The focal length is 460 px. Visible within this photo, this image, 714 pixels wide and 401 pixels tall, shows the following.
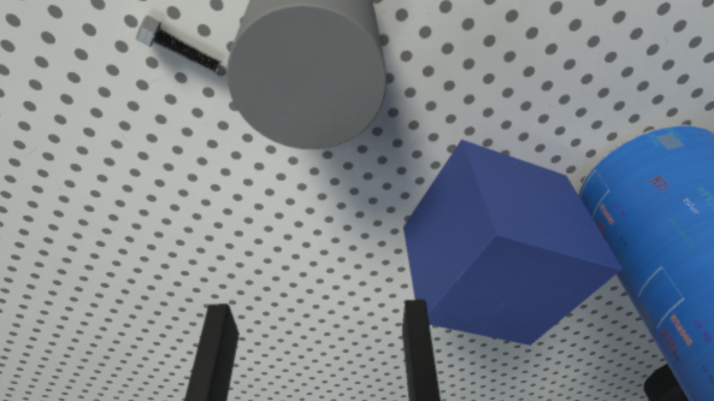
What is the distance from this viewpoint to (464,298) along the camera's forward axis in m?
0.184

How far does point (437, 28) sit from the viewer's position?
0.170m

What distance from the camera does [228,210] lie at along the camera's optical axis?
0.226m

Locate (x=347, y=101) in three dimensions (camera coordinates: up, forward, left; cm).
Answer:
(2.9, 13.4, 0.3)

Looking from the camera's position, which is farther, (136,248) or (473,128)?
(136,248)

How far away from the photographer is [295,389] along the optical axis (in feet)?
1.159

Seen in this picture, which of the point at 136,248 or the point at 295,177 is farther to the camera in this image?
the point at 136,248

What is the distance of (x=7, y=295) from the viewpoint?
26.3cm

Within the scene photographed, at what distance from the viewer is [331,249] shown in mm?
248

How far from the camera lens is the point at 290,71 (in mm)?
127

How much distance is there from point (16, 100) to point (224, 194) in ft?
0.290

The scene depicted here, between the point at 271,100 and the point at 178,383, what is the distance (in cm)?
28.4

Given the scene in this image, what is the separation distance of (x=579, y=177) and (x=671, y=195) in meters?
0.048

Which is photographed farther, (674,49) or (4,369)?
(4,369)

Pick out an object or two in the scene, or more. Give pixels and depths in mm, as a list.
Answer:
- block (503, 247): 165 mm
- cylinder (308, 64): 126 mm
- bolt (172, 43): 163 mm
- can (680, 253): 163 mm

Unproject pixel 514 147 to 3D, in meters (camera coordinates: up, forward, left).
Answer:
(0.024, 0.208, -0.071)

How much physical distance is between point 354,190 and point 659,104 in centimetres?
13.7

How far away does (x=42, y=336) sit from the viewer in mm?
292
